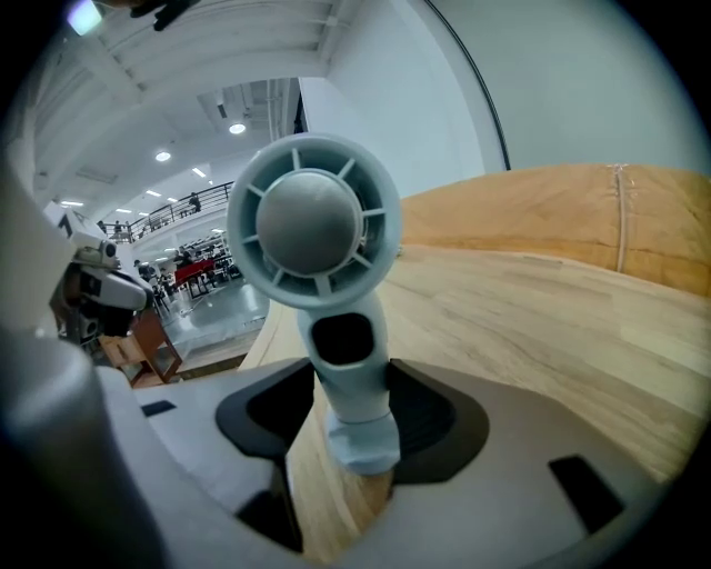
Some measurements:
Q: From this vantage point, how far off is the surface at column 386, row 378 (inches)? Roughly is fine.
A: 3
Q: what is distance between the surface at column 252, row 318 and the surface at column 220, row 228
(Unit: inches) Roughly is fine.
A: 202
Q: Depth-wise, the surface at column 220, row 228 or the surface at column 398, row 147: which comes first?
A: surface at column 398, row 147
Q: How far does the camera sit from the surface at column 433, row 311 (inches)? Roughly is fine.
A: 10
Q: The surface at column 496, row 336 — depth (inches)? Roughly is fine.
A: 6
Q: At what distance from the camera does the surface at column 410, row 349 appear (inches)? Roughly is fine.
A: 7
